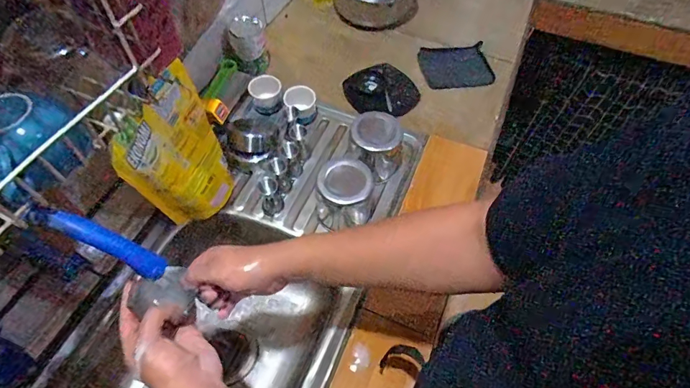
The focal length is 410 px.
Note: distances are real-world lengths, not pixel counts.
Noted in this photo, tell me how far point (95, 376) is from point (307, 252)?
47.1cm

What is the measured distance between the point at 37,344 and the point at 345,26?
89.1cm

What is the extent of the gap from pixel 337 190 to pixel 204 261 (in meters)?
0.263

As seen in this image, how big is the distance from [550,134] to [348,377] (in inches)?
17.22

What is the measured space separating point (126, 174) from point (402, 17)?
2.526ft

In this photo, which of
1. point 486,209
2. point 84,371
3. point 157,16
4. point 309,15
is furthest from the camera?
point 309,15

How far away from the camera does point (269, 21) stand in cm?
103.0

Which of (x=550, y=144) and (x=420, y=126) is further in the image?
(x=420, y=126)

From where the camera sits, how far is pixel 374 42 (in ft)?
3.310

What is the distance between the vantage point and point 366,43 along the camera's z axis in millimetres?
1019

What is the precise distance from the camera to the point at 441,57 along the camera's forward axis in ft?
3.164

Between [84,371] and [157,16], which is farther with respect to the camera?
[84,371]

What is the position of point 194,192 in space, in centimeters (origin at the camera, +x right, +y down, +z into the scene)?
(-25.1, -0.3, 68.6)

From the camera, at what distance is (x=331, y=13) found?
3.546 feet

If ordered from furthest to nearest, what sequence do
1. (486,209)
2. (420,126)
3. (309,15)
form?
(309,15), (420,126), (486,209)

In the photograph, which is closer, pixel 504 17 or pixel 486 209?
pixel 486 209

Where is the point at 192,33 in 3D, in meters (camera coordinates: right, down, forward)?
(-0.236, -0.250, 0.639)

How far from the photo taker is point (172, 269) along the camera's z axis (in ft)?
1.645

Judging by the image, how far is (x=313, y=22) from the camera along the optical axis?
3.377 ft

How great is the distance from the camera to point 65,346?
25.28 inches

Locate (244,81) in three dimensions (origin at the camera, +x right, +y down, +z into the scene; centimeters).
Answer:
(-23.2, -25.8, 94.4)

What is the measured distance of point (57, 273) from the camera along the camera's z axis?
2.141 feet

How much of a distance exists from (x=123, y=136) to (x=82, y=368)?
0.377 meters
